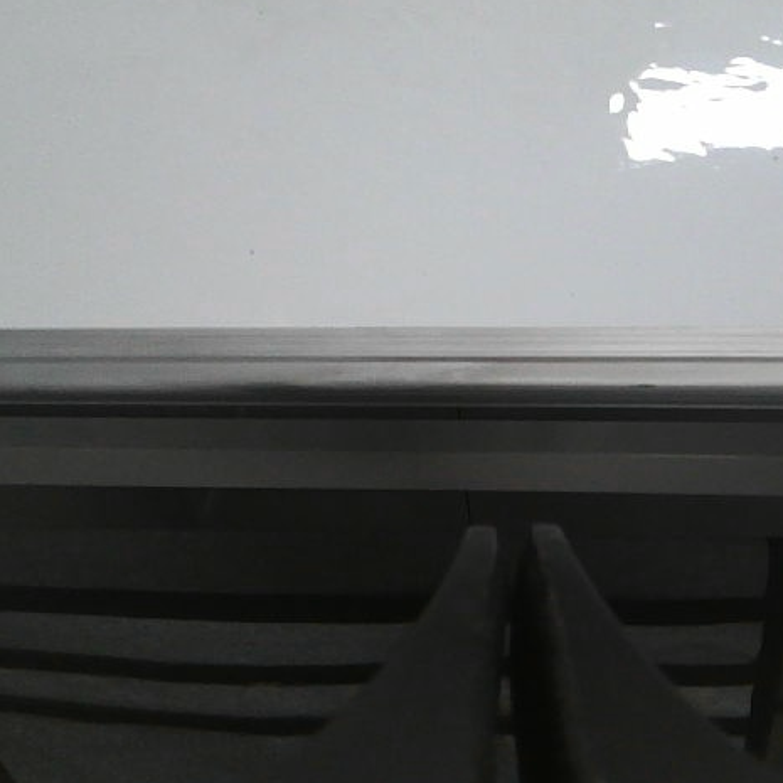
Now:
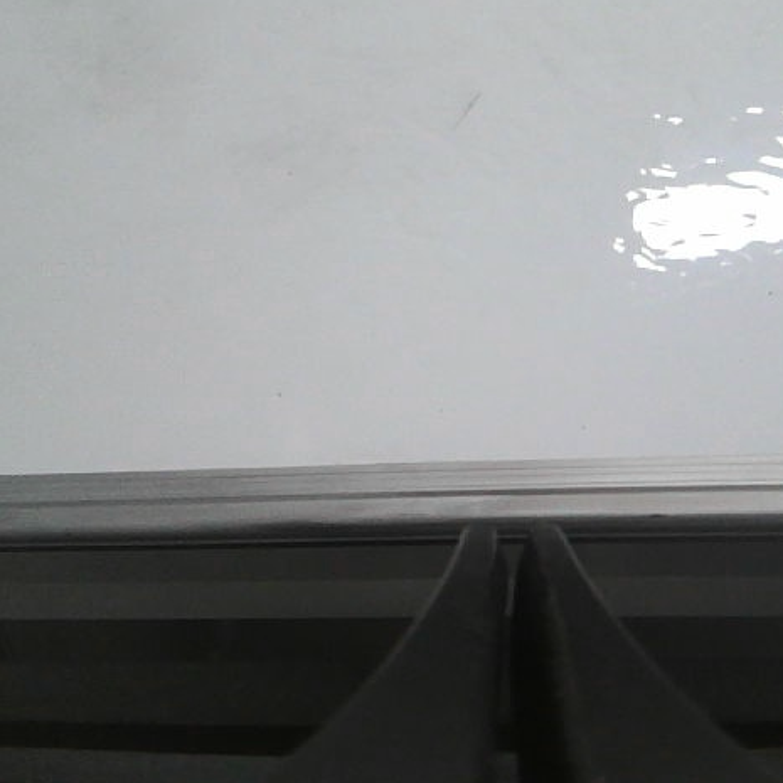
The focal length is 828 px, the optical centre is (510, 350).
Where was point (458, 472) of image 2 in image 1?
[441, 338]
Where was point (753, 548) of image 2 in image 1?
[741, 420]
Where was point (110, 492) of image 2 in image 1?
[75, 348]
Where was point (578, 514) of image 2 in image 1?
[564, 382]
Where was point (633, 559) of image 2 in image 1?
[618, 430]
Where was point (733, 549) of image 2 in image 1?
[720, 422]
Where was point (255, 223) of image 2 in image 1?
[225, 67]
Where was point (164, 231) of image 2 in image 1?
[127, 74]
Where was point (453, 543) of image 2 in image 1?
[434, 409]
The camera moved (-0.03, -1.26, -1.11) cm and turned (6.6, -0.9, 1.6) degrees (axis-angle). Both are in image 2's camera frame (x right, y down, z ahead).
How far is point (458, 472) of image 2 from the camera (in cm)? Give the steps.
Same point in image 1: (441, 338)
Lens distortion: small
Without the rotation = (441, 338) rotated by (-6.6, 0.9, -1.6) degrees = (455, 435)
Disparity in y = 435 − 472 = -37 px
Pixels from centre = 435 − 350 = 85 px
Depth = (focal length × move down − pixels from centre × move ahead) / disparity = (828 × (-1.26) − 85 × (-1.11)) / (-37) = (-1043.28 − (-94.35)) / (-37) = -948.93 / (-37) = 25.6 cm
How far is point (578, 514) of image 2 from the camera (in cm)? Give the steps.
Same point in image 1: (564, 382)
Lens distortion: small
Without the rotation = (564, 382) rotated by (-6.6, 0.9, -1.6) degrees = (580, 477)
Disparity in y = 477 − 514 = -37 px
Pixels from centre = 477 − 350 = 127 px
Depth = (focal length × move down − pixels from centre × move ahead) / disparity = (828 × (-1.26) − 127 × (-1.11)) / (-37) = (-1043.28 − (-140.97)) / (-37) = -902.31 / (-37) = 24.4 cm
